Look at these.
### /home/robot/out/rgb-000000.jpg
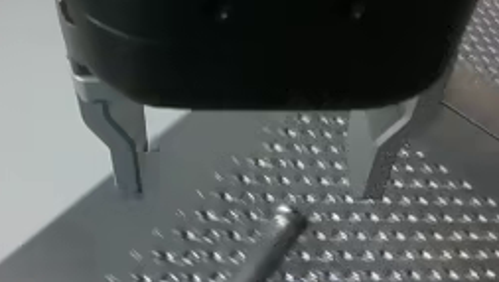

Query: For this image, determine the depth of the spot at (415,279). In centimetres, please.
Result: Around 38 cm.
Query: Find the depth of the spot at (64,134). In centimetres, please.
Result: Depth: 37 cm.
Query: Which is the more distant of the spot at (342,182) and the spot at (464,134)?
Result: Farther: the spot at (464,134)
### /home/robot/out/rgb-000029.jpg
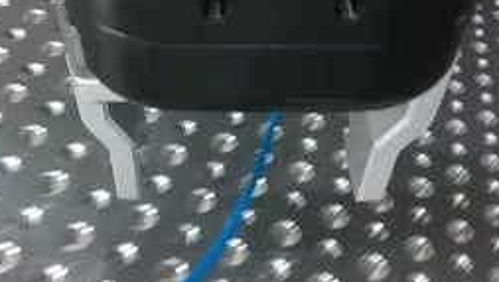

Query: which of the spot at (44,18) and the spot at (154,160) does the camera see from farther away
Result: The spot at (44,18), it's more distant.
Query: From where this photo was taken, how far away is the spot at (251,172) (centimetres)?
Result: The camera is 20 cm from the spot at (251,172).
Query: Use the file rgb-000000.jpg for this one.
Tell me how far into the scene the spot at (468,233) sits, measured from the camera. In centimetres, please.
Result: The depth is 42 cm.
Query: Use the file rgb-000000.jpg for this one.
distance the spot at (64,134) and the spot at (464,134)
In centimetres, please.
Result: It's about 31 cm.
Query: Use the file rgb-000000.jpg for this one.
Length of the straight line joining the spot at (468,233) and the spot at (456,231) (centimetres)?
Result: About 1 cm.
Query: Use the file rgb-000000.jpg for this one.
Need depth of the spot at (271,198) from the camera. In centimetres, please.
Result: Roughly 39 cm from the viewpoint.
